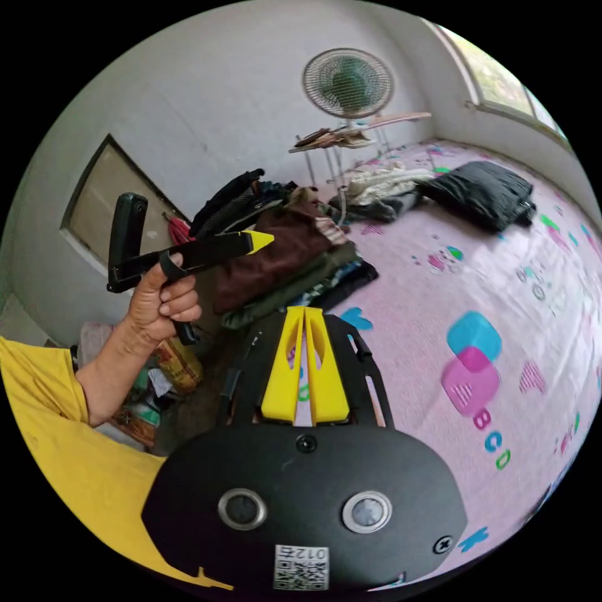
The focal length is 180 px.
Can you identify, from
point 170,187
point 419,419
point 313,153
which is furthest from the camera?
point 313,153

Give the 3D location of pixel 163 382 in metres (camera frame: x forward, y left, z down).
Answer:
(1.330, 1.388, 0.745)

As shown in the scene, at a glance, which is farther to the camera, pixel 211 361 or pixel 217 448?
pixel 211 361

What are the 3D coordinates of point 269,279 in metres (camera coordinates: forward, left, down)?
(0.331, 0.065, -0.054)

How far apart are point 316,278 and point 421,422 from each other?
348 millimetres

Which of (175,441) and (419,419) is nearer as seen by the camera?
(419,419)

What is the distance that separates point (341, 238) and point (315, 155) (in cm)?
104.6

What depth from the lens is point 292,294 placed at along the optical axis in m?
0.358

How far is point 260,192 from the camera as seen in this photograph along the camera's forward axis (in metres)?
0.588

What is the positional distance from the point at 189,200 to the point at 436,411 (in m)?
1.365

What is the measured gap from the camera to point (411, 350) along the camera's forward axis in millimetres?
321

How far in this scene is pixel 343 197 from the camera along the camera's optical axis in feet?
2.218

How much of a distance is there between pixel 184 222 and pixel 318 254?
101.2 cm

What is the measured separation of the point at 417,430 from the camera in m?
0.231

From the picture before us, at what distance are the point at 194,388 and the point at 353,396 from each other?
1.873m

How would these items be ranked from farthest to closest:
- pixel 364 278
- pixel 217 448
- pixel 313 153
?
pixel 313 153
pixel 364 278
pixel 217 448

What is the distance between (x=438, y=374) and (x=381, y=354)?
0.127 meters

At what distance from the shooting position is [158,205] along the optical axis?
29.36 inches

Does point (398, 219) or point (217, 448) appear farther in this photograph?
point (398, 219)

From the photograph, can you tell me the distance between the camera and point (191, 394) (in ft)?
4.660

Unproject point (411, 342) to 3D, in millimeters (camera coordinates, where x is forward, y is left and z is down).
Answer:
(330, -229, 73)

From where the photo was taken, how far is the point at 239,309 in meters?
0.355

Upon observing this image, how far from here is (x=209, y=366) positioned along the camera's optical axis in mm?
1523
